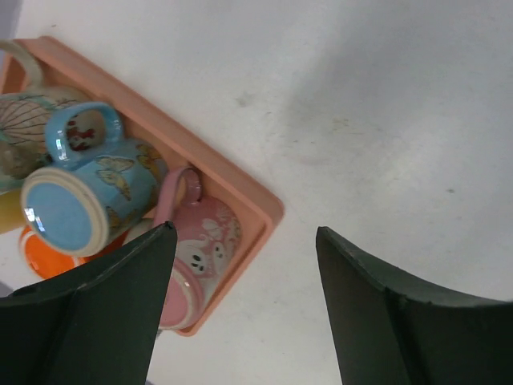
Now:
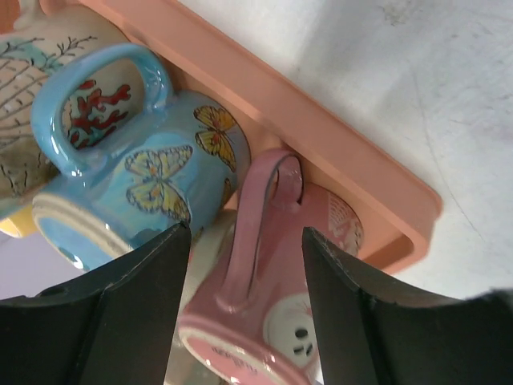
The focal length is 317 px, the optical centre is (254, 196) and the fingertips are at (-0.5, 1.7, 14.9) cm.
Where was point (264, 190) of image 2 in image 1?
[175, 181]
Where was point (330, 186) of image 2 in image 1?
[218, 194]
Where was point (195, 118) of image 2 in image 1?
[136, 148]
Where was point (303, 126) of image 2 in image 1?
[201, 155]
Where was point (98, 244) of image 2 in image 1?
[75, 193]
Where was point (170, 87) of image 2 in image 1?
[122, 131]
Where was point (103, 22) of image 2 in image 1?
[82, 94]
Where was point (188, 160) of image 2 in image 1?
[132, 167]
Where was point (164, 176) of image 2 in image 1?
[118, 170]
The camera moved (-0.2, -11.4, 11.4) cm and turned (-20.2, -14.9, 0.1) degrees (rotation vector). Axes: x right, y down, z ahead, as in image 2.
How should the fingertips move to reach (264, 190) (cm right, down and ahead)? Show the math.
In image 1: (175, 181)
Lens distortion: small
Without the rotation = (175, 181) rotated by (20.2, 14.9, -0.1) degrees = (257, 64)
Disparity in y = 64 - 190 = -126 px
Pixels from centre = 64 - 196 = -132 px
Depth = (focal length × move down - pixels from centre × move ahead) / disparity = (317 × (-11.4) - (-132) × 11.4) / (-126) = (-3613.8 - (-1504.8)) / (-126) = -2109 / (-126) = 16.7 cm
Right of the camera = (x - centre x) × depth / focal length = (264 - 254) × 16.7 / 317 = 0.5 cm
Down from the camera = (y - centre y) × depth / focal length = (190 - 196) × 16.7 / 317 = -0.3 cm
Offset = (right, down, depth) - fingertips = (0.5, -0.3, 16.7) - (-0.5, 1.7, 14.9) = (1.0, -2.0, 1.8) cm
Between the fingers? no
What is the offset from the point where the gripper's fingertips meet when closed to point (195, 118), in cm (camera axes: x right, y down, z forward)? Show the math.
In image 1: (136, 148)
Lens distortion: small
Without the rotation = (136, 148) rotated by (20.2, 14.9, -0.1) degrees = (215, 29)
Disparity in y = 29 - 118 = -89 px
Pixels from centre = 29 - 196 = -167 px
Depth = (focal length × move down - pixels from centre × move ahead) / disparity = (317 × (-11.4) - (-167) × 11.4) / (-89) = (-3613.8 - (-1903.8)) / (-89) = -1710 / (-89) = 19.2 cm
Right of the camera = (x - centre x) × depth / focal length = (195 - 254) × 19.2 / 317 = -3.6 cm
Down from the camera = (y - centre y) × depth / focal length = (118 - 196) × 19.2 / 317 = -4.7 cm
Offset = (right, down, depth) - fingertips = (-3.6, -4.7, 19.2) - (-0.5, 1.7, 14.9) = (-3.1, -6.4, 4.3) cm
Between the fingers? no
